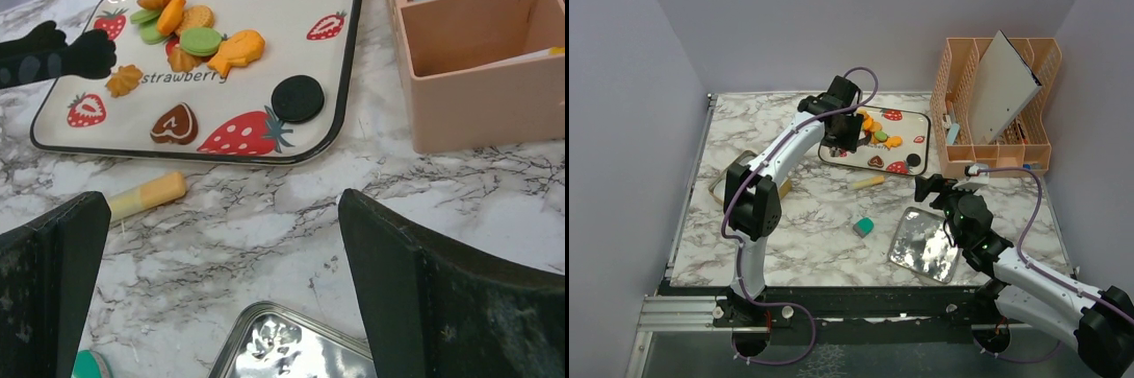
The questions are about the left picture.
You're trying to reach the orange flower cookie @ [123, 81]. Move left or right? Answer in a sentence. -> Relative to the gripper, the orange flower cookie @ [123, 81] is on the left.
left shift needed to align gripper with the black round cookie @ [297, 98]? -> no
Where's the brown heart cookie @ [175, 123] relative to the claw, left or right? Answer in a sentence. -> Aligning the TCP with the brown heart cookie @ [175, 123] requires a shift to the left.
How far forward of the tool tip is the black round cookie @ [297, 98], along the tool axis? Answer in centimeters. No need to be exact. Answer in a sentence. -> The black round cookie @ [297, 98] lies ahead of the gripper tips, along the gripper axis, by 18 centimeters.
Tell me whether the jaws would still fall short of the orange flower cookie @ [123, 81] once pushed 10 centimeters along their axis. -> yes
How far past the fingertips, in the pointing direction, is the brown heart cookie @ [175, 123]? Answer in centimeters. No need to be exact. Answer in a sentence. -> The forward offset of the brown heart cookie @ [175, 123] from the gripper's fingertips along the gripper's axis is 19 centimeters.
